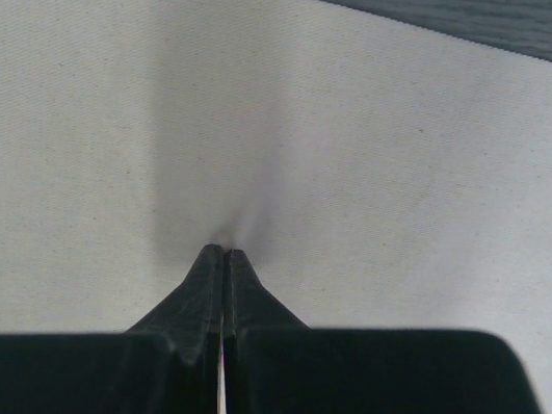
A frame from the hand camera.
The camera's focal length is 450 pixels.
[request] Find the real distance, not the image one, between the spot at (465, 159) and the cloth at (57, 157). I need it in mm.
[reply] Approximately 126 millimeters.
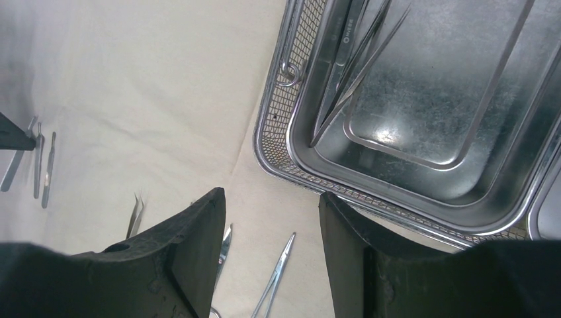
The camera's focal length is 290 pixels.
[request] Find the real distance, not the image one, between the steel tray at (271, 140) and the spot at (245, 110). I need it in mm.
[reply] Approximately 88 millimeters.
